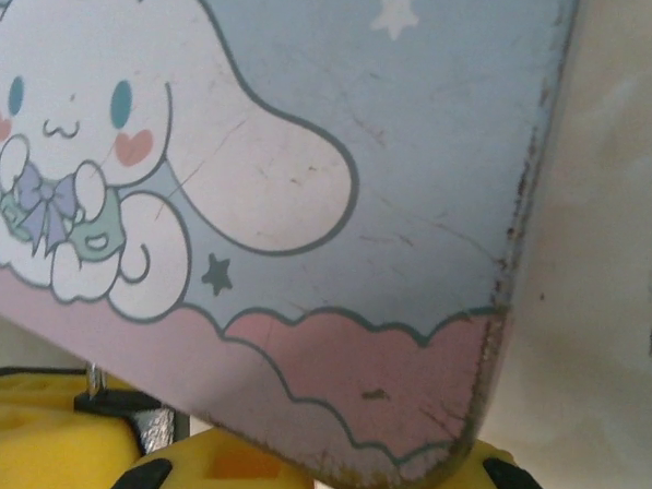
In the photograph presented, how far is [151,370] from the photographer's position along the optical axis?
0.072 metres

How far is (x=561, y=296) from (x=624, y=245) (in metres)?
0.018

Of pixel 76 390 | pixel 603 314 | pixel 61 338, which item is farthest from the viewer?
pixel 76 390

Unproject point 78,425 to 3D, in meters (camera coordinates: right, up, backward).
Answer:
(-0.061, -0.044, -0.103)

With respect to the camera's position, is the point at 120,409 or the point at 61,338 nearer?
the point at 61,338

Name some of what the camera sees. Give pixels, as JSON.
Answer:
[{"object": "cartoon tin", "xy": [304, 204]}]

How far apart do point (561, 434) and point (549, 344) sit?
22mm

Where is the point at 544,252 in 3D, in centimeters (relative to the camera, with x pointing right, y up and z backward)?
(5.5, -0.2, -10.8)

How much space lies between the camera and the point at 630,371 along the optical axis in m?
0.098

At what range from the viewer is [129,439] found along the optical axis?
10.7 centimetres

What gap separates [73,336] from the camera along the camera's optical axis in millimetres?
80

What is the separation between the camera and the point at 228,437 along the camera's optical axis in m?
0.070

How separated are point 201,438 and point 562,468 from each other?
0.291 ft

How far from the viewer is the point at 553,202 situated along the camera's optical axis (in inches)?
4.24

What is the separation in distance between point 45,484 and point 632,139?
6.24 inches

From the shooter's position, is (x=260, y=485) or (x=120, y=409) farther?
(x=120, y=409)

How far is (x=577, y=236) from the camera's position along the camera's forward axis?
0.105 m

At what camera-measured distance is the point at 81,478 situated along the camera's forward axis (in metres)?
0.101
